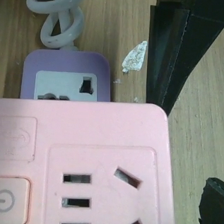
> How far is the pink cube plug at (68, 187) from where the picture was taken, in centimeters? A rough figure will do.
Around 8 centimeters
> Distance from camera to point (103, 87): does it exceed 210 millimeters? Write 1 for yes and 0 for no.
0
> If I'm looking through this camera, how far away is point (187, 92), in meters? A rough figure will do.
Around 0.20 meters
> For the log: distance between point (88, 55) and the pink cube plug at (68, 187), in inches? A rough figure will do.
Around 4 inches
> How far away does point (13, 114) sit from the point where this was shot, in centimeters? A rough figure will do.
Around 8 centimeters
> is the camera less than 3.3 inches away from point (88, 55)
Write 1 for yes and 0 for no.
0
